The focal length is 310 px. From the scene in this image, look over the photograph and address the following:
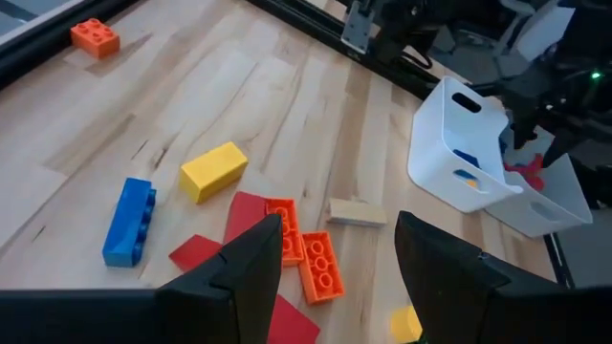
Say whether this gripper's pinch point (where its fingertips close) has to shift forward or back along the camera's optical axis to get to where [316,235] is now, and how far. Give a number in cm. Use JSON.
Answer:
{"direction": "forward", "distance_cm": 20.3}

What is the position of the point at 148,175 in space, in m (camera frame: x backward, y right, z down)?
(-0.295, -0.154, 0.000)

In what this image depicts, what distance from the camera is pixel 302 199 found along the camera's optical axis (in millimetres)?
357

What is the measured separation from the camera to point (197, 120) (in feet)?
1.158

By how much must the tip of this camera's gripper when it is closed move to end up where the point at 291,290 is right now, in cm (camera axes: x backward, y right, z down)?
(-18.3, -2.7, 9.0)

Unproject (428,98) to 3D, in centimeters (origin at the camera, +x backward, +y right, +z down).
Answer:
(-51.5, 20.0, -12.7)

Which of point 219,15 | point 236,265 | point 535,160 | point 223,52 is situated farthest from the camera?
point 535,160

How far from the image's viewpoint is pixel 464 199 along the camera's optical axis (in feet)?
1.448

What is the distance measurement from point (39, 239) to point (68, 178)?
5.6 cm

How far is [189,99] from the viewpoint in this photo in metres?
0.365

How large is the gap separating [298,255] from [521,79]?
1.200ft

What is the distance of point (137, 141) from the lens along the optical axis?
12.16 inches

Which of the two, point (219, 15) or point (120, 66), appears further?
point (219, 15)

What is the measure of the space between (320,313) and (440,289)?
24.2 centimetres

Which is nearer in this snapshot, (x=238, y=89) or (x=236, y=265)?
(x=236, y=265)

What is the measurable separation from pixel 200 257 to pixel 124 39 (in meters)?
0.291

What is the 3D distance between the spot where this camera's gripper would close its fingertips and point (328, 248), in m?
0.208

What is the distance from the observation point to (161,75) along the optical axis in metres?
0.366

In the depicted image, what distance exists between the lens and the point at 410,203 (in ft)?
1.408

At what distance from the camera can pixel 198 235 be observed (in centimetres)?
28.3

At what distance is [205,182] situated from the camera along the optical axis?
28.3cm

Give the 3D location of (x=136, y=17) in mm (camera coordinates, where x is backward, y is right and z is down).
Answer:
(-399, -225, -205)

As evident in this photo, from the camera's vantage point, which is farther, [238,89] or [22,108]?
[238,89]

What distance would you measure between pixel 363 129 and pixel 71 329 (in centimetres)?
46.1

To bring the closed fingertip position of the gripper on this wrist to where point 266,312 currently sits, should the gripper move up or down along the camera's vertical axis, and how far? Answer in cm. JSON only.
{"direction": "down", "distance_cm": 1.8}

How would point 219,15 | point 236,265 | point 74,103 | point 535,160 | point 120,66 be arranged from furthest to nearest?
point 535,160, point 219,15, point 120,66, point 74,103, point 236,265

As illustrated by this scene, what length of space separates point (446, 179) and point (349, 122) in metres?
0.159
